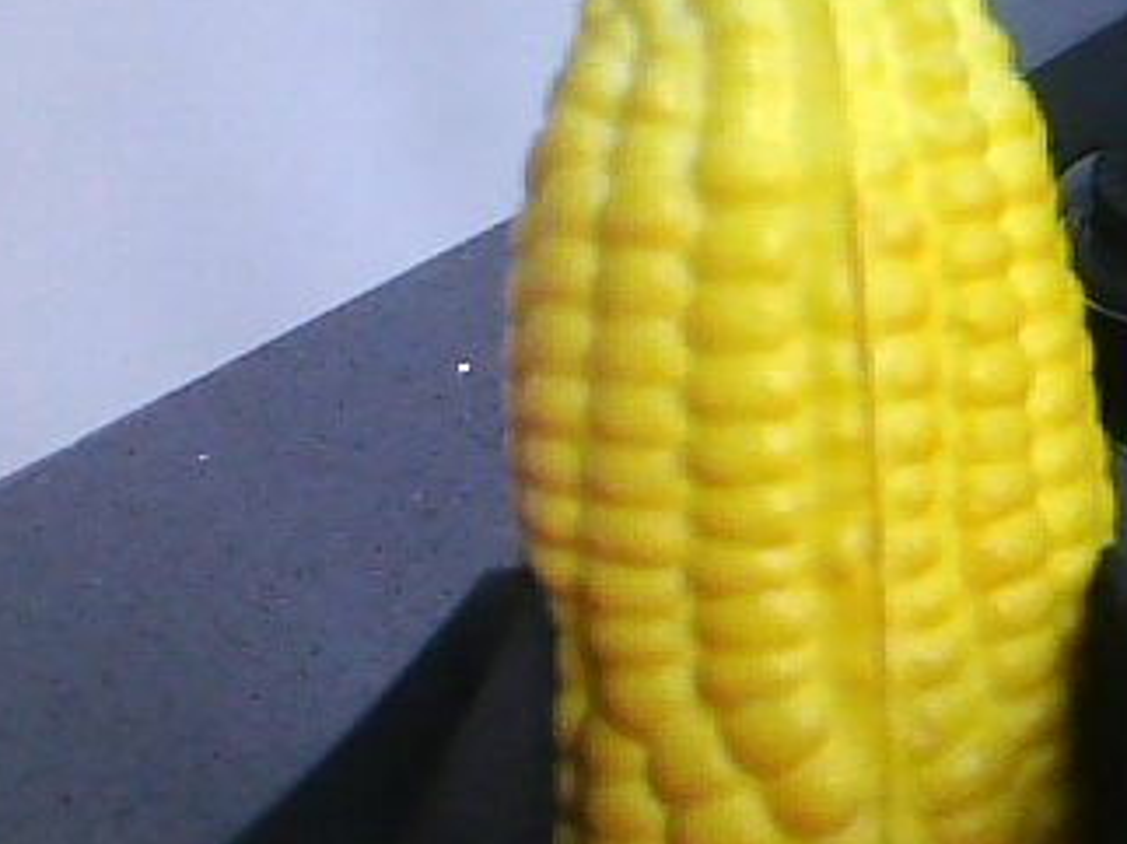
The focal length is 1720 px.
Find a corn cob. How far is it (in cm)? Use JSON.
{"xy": [813, 488], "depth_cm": 10.2}
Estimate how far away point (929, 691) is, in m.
0.105
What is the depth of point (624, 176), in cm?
10.4
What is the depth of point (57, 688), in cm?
60.3
